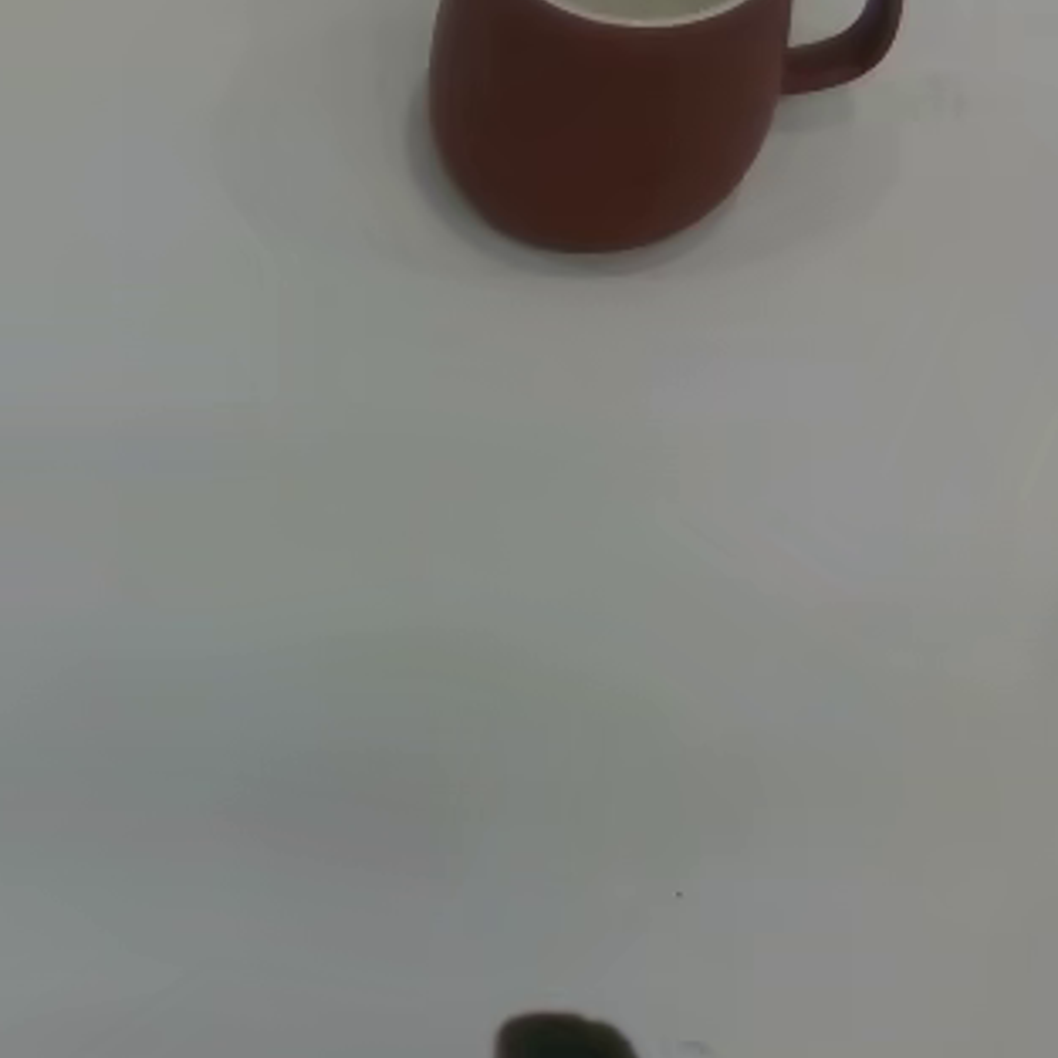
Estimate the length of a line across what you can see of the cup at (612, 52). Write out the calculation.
Actual size ≈ 12.8 cm
Opposite edges: (434, 52), (883, 52)
Size in the image = 883 - 434 = 449 px
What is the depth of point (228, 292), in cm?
56.9
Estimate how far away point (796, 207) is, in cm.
57.7
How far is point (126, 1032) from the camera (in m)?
0.475
